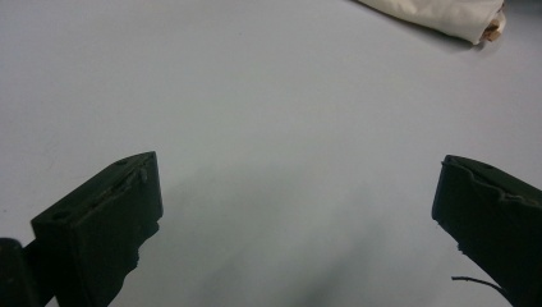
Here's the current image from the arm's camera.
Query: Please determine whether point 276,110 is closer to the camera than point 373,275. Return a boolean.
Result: False
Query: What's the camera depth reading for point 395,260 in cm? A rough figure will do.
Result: 13 cm
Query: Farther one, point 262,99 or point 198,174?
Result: Point 262,99
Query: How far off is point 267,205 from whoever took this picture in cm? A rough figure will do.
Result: 15 cm
